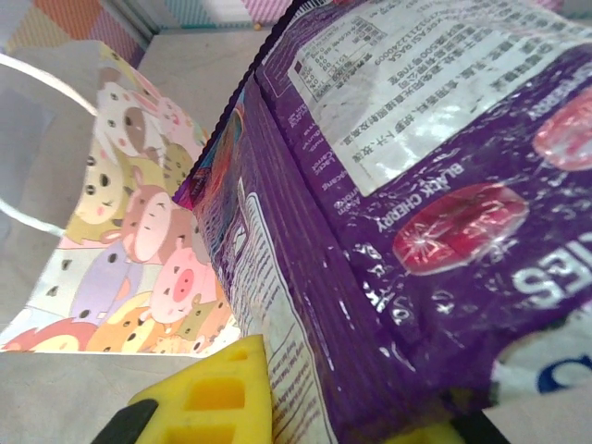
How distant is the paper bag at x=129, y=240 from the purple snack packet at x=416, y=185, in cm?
Somewhere around 21.2 centimetres.
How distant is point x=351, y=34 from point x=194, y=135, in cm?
Somewhere around 24.6 centimetres.
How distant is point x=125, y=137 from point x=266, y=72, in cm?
Somewhere around 15.9 centimetres.
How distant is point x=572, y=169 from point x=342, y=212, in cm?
Somewhere around 3.5 centimetres.
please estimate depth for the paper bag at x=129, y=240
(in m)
I'd say 0.232 metres.
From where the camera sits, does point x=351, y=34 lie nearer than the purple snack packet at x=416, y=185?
nope
